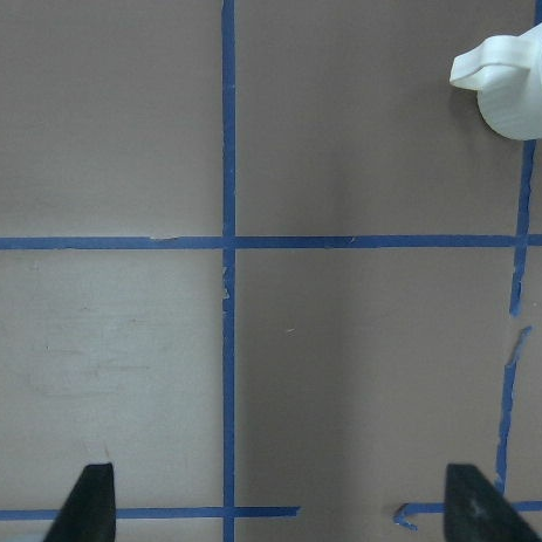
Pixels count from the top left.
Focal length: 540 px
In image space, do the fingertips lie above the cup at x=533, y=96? no
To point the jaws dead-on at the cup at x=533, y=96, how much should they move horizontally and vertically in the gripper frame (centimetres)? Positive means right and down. 17.7, -15.4
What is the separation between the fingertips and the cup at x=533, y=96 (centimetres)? 31.1
